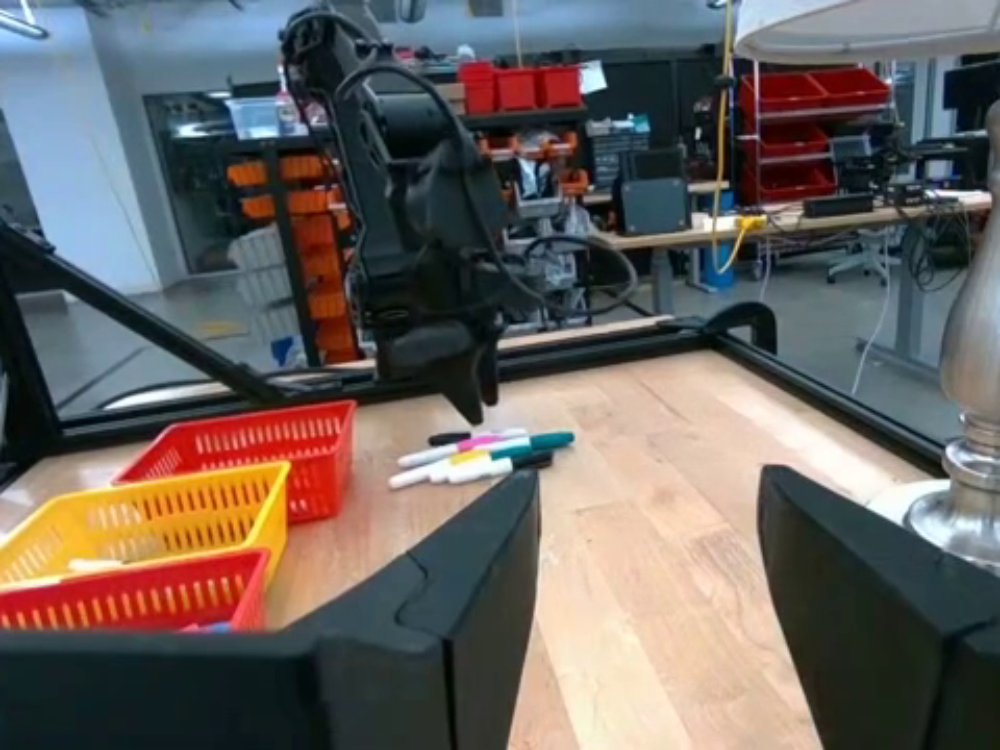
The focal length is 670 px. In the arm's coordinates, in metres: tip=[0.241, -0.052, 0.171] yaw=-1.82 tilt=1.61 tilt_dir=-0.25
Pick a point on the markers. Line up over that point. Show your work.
Markers: pixel (482, 453)
Spot straight below the gripper: below the picture
Gap right in the picture ≈ -0.107 m
Gap up in the picture ≈ 0.401 m
Picture right, in the arm's axes = (cos(yaw), sin(yaw)) = (cos(-1.82), sin(-1.82)) = (-0.247, -0.969)
Picture up, in the arm's axes = (-sin(yaw), cos(yaw)) = (0.969, -0.247)
Move = gap right × picture right + gap up × picture up = -0.107 × (-0.247, -0.969) + 0.401 × (0.969, -0.247) = (0.415, 0.005) m
New position = tip + move = (0.241, -0.052) + (0.415, 0.005) = (0.656, -0.047) m
Distance to move = √(0.415² + 0.005²) = 0.415 m
Lined up to begin with (within 0.02 m)? 0.415 ≥ 0.02, so no
